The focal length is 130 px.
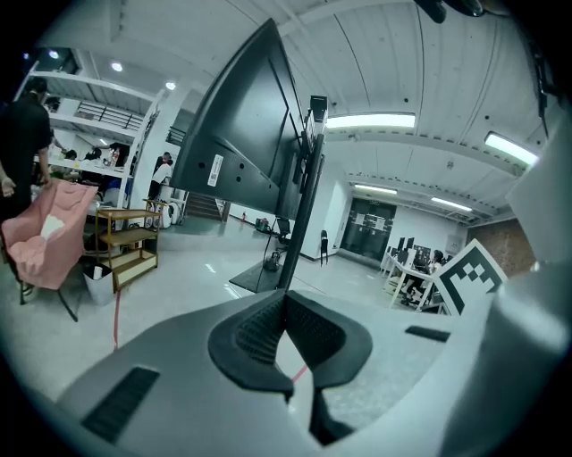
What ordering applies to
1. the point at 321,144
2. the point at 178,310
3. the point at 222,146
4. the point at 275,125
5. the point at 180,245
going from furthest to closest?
the point at 180,245
the point at 178,310
the point at 321,144
the point at 275,125
the point at 222,146

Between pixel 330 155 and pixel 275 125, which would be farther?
pixel 330 155

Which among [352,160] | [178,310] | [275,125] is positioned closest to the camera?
[275,125]

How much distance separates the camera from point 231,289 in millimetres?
1488

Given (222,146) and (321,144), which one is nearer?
(222,146)

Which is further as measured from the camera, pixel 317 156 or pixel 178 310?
pixel 178 310

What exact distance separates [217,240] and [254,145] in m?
2.495

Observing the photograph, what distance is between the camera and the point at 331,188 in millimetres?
3619

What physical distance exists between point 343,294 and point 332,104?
10.193 ft

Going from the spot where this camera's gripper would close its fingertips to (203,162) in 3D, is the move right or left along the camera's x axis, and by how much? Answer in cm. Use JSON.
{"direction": "left", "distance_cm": 15.7}

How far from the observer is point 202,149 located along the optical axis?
0.204 meters

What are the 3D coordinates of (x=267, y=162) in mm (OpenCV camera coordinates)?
(-57, -215, 423)

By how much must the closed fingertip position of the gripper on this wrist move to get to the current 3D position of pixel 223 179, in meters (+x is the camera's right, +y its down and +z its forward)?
(-0.131, -0.148, 0.142)

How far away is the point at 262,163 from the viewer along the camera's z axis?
0.395m

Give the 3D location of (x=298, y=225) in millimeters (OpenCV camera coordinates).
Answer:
(68, -5, 689)

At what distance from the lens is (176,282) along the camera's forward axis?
120.9 cm

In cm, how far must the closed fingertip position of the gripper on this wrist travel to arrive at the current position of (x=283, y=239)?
349.3

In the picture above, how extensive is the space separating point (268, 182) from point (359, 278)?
364.9cm

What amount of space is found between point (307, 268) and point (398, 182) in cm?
360.0

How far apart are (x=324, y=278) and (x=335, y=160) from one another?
307.9 centimetres

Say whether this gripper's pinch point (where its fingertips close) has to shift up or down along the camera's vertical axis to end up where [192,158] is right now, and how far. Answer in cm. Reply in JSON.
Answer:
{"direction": "up", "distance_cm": 17.4}

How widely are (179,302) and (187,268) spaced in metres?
0.697

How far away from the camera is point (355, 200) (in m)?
5.291

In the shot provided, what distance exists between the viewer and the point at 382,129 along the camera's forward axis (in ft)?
5.586

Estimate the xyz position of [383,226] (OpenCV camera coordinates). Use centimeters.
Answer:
(387.4, -0.3, 460.0)

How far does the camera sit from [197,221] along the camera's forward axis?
121.82 inches

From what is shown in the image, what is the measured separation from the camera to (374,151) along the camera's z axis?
237.4 cm
